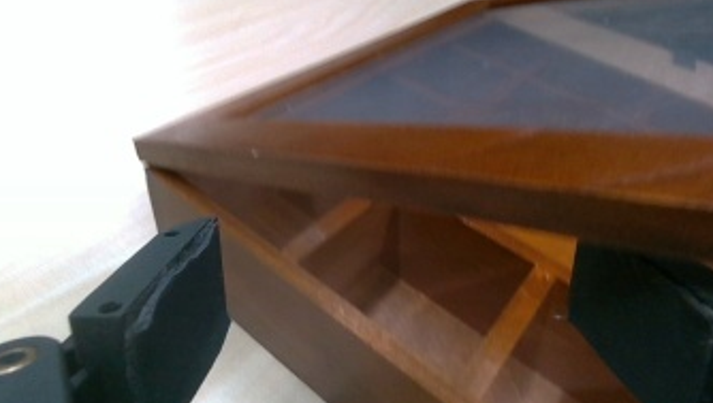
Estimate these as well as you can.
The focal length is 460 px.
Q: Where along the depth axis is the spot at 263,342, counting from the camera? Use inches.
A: Roughly 6.7 inches from the viewpoint.
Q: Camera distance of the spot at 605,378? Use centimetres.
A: It's roughly 16.5 centimetres from the lens.
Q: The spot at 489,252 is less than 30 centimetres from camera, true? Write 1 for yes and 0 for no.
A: 1
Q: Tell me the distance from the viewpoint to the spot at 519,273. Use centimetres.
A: That's 16.3 centimetres.
